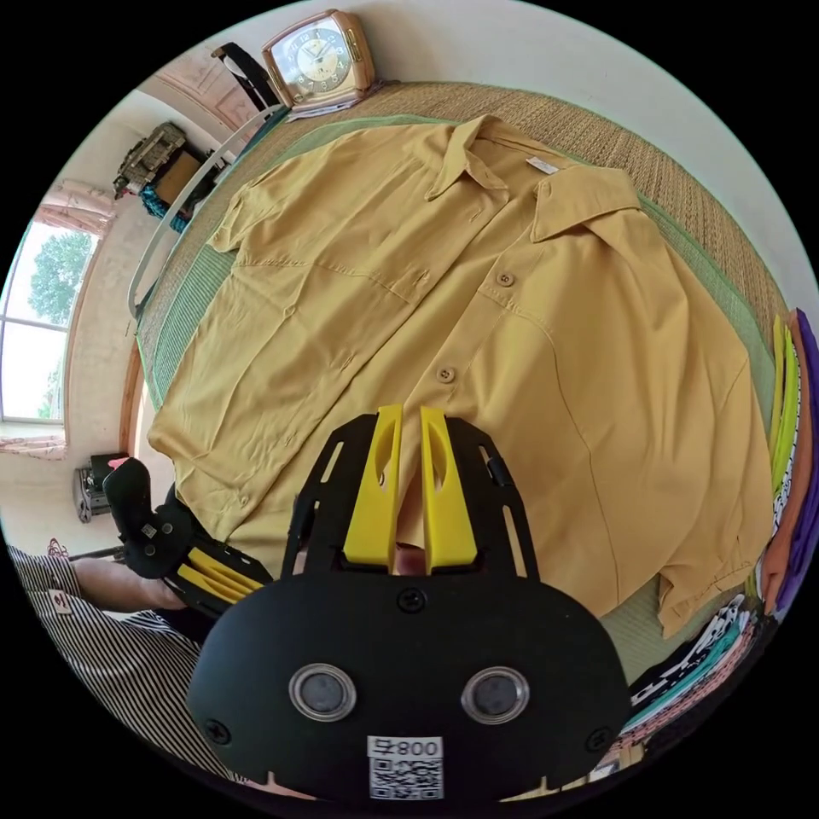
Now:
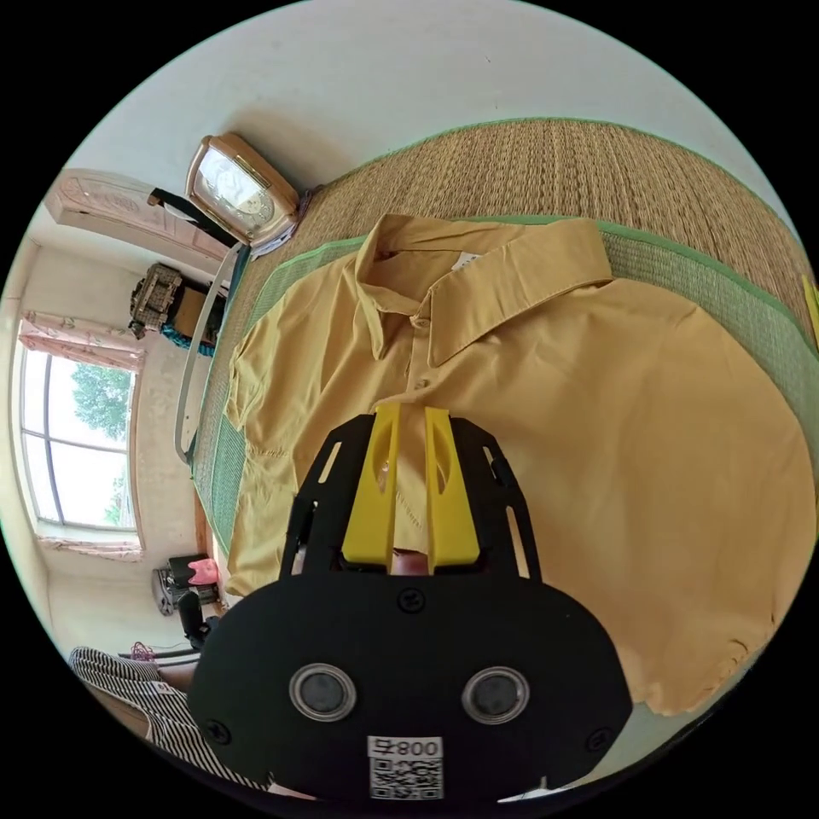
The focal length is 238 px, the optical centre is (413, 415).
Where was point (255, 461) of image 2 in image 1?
[242, 274]
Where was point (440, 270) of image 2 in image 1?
[514, 162]
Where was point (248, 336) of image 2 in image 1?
[269, 172]
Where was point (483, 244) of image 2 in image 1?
[551, 160]
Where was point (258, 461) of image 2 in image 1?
[246, 273]
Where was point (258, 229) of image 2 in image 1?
[310, 96]
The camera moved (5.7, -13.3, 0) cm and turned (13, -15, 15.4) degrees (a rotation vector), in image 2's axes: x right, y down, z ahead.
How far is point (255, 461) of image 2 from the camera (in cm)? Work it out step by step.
Match in image 1: (242, 274)
Lens distortion: too large to triangulate
Depth: about 30.6 cm
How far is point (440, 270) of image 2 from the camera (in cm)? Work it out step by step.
Match in image 1: (514, 162)
Lens distortion: too large to triangulate
Depth: about 18.5 cm
